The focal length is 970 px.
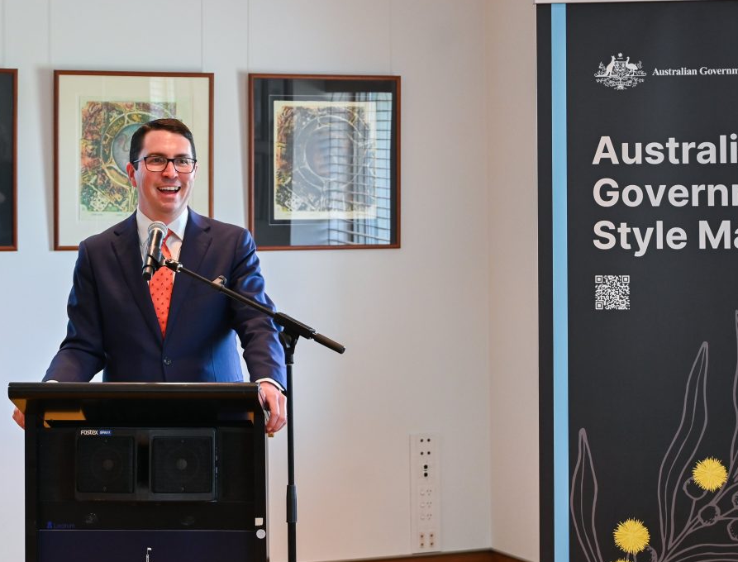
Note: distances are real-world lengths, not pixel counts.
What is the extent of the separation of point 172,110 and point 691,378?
235 cm

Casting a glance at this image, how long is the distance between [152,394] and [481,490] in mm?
2553

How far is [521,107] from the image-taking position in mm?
4032

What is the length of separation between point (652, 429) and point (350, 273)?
69.7 inches

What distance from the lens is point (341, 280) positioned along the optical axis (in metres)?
4.13

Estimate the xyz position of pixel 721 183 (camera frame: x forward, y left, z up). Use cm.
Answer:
(261, -97, 27)

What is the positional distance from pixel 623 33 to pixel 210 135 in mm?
1914

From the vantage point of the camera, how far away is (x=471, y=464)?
4.25m

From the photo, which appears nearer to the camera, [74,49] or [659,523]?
[659,523]

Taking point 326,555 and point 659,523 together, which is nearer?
point 659,523

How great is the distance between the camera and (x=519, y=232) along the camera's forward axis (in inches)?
160

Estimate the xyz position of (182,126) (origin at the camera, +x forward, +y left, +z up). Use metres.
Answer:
(2.70, 0.52, 0.43)

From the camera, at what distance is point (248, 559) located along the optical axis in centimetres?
205

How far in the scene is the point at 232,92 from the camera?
13.2 feet

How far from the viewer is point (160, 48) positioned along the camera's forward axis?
397 centimetres

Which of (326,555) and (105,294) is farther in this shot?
(326,555)

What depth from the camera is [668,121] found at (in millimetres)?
2634

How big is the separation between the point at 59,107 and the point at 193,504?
2.31m

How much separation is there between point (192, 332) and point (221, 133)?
60.2 inches

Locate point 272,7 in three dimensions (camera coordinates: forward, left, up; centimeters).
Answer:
(405, 40, 115)

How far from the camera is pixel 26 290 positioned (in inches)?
154
